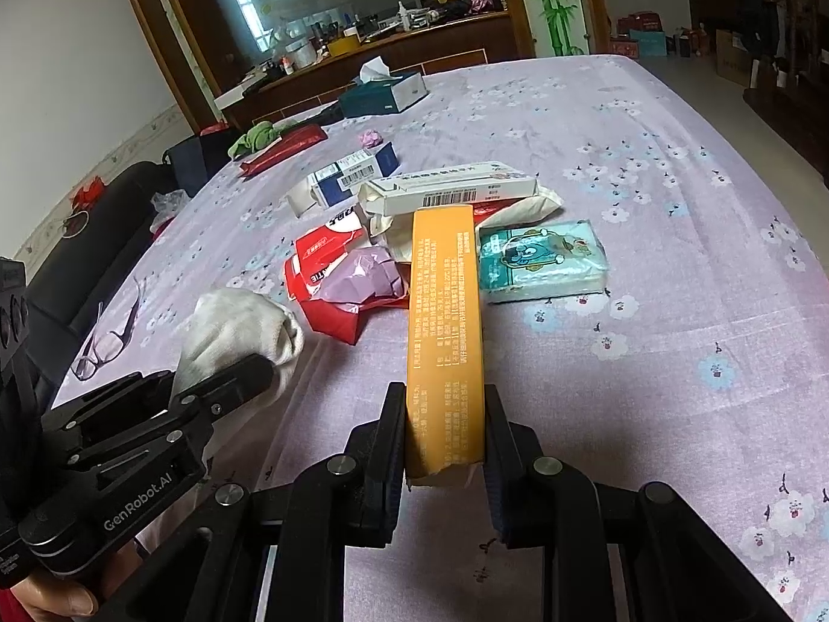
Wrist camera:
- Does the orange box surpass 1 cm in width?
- yes
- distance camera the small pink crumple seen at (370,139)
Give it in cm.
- Roughly 47 cm from the viewpoint.
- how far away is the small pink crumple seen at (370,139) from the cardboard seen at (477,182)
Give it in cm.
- Somewhere around 30 cm.
